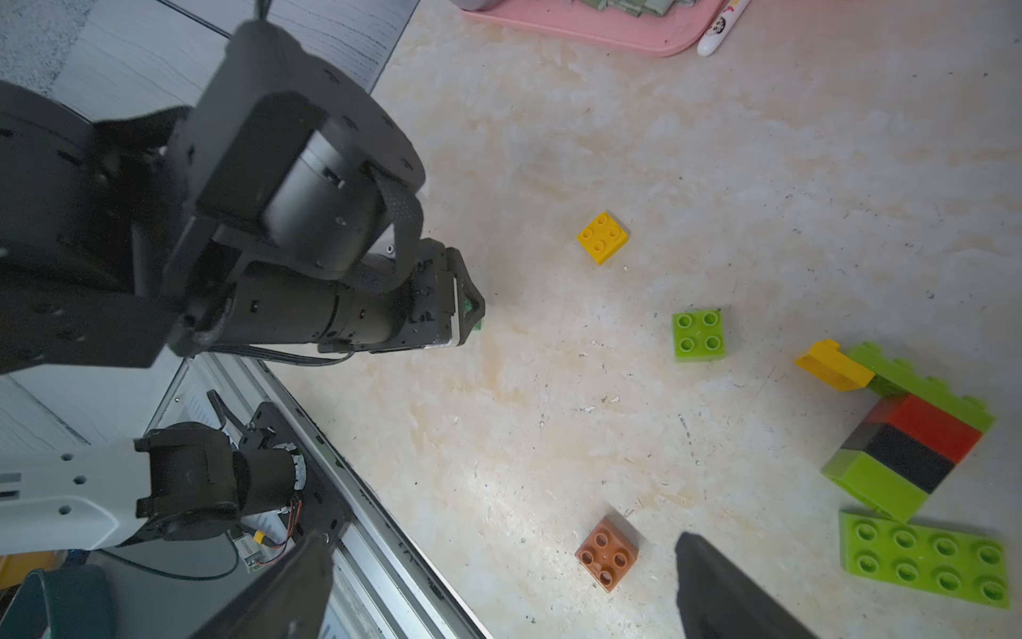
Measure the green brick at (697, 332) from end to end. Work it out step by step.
Actual size: about 3.3 cm
Endpoints: (695, 311), (701, 360)
Size in pixels = sqrt((701 - 695)^2 + (360 - 311)^2) = 49 px
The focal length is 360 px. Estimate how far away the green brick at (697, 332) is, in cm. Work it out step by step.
Distance = focal length * actual size / size in pixels = 360 * 3.3 / 49 = 24.2 cm
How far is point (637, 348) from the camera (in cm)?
28.8
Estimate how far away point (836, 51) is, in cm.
26.7
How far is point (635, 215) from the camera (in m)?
0.308
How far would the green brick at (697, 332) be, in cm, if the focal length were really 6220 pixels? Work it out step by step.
Distance = focal length * actual size / size in pixels = 6220 * 3.3 / 49 = 418.9 cm
